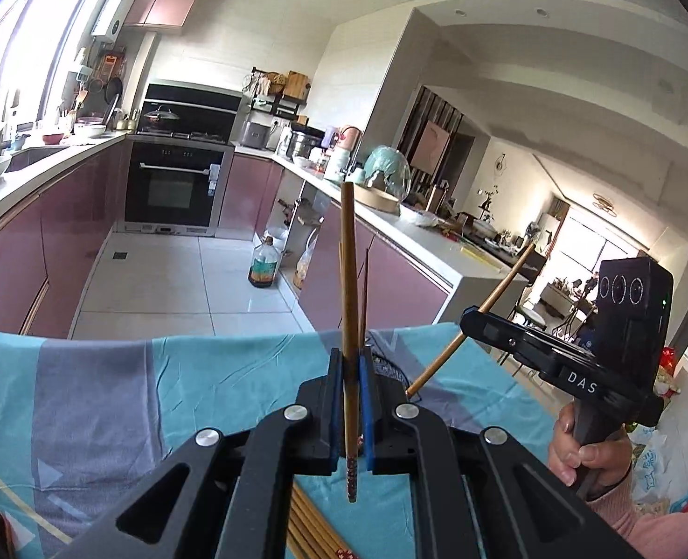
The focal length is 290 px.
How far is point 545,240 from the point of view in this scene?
15.443ft

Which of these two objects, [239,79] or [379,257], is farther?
[239,79]

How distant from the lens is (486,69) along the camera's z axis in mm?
1787

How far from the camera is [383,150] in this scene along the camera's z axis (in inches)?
61.80

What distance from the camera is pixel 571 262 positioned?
422.3 cm

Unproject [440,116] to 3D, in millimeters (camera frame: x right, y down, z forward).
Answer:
(1266, -2154, 3206)

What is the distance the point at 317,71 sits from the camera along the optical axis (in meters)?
2.21

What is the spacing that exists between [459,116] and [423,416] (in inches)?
168.91

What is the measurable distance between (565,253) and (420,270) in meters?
5.48

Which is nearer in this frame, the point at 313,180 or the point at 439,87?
the point at 313,180

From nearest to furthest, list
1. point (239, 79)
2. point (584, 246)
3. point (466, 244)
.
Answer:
point (466, 244)
point (239, 79)
point (584, 246)

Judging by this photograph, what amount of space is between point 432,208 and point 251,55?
6.967ft

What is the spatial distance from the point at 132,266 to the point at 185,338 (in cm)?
163.2

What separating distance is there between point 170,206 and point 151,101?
945 mm

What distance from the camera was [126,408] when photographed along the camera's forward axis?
0.680ft

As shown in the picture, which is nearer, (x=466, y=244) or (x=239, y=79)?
(x=466, y=244)

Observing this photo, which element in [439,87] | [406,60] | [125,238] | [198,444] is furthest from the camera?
[439,87]

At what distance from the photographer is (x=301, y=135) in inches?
71.76

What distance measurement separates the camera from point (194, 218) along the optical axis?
79.03 inches

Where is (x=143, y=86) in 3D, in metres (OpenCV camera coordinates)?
(-1.664, -1.601, 1.515)

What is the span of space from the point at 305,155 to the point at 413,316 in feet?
4.89

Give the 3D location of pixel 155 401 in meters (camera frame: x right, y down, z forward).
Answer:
(-0.198, 0.126, 0.232)

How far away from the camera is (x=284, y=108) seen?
228.5cm
